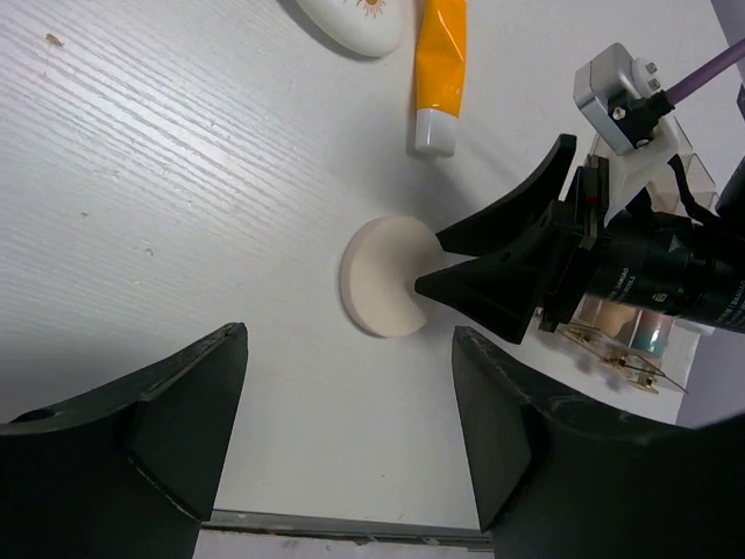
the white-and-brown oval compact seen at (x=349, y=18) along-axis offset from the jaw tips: 0.212 meters
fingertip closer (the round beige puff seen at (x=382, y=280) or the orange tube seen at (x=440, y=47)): The round beige puff
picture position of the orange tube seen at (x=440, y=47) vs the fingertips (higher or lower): Higher
